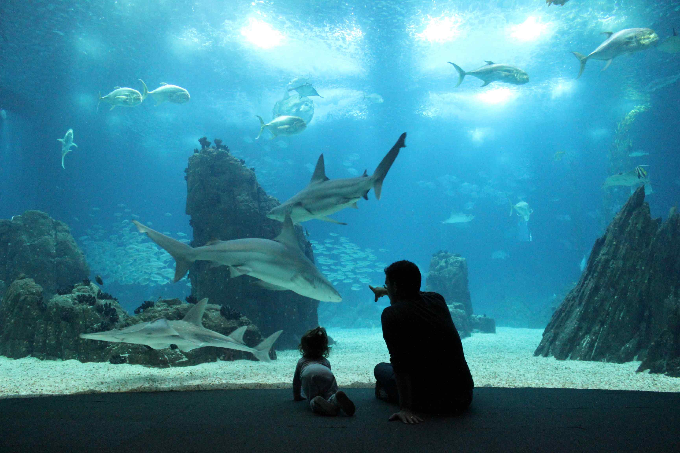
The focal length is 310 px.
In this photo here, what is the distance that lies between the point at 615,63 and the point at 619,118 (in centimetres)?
1294

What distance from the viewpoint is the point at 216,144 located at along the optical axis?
38.7 ft

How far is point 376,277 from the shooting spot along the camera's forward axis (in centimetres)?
6197

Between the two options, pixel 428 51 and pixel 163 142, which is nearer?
pixel 428 51

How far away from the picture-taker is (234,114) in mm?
30562

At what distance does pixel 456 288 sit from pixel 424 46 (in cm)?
1491

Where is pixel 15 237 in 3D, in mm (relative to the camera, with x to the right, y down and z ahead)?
(-12459, 419, 11977)

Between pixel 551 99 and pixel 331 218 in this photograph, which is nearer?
pixel 331 218

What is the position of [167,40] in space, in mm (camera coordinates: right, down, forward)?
(-10512, -11313, 18984)

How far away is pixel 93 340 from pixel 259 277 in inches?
166

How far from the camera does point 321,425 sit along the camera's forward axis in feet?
7.55

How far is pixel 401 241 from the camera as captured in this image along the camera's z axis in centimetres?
7925

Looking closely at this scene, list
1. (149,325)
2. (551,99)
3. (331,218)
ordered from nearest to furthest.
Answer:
(149,325), (331,218), (551,99)

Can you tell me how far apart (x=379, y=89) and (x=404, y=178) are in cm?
4059

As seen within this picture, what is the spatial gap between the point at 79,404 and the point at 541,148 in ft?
198

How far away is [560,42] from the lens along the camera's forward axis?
19.0 meters

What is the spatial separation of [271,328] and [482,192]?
6239 centimetres

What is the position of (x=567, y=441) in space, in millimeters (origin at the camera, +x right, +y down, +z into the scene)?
(1469, 1388, 2012)

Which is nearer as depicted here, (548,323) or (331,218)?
(331,218)

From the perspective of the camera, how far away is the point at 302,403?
2963 mm

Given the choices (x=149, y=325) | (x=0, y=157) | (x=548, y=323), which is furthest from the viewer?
(x=0, y=157)

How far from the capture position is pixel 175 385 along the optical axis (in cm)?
386

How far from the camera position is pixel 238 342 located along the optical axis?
4258mm
